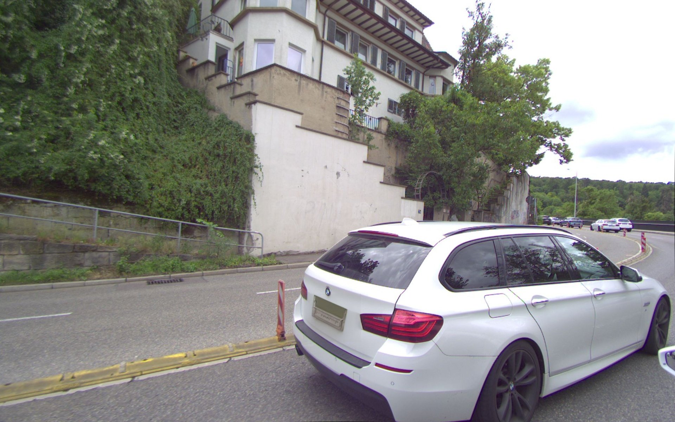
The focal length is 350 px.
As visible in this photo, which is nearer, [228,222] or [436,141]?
[228,222]

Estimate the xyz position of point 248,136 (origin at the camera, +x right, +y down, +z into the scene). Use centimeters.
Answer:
(-310, -247, 1162)

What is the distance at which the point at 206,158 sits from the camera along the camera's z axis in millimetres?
12066

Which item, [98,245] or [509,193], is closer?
[98,245]

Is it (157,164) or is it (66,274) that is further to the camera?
(157,164)

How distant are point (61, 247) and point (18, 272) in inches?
35.4

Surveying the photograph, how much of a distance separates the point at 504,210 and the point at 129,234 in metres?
24.0

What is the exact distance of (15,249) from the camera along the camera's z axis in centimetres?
797

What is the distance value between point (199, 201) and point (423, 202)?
11.8 meters

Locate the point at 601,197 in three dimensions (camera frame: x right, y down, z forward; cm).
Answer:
(5124, -305, 6783)

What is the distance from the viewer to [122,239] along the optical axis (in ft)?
33.6

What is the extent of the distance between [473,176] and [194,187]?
546 inches

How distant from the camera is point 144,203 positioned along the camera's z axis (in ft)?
34.4

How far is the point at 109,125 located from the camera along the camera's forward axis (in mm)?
10628

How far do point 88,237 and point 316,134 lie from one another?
8.10 metres

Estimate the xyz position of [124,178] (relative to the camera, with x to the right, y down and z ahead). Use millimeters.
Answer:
(-6361, -1003, 10233)

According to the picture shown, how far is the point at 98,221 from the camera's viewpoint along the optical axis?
1002 cm

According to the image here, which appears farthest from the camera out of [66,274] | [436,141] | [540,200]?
[540,200]

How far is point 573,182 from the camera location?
75291 mm

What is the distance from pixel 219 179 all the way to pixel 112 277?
434cm

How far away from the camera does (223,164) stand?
11891 millimetres

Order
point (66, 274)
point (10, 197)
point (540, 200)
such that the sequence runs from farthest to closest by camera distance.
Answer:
1. point (540, 200)
2. point (10, 197)
3. point (66, 274)

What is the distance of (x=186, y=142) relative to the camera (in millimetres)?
12309
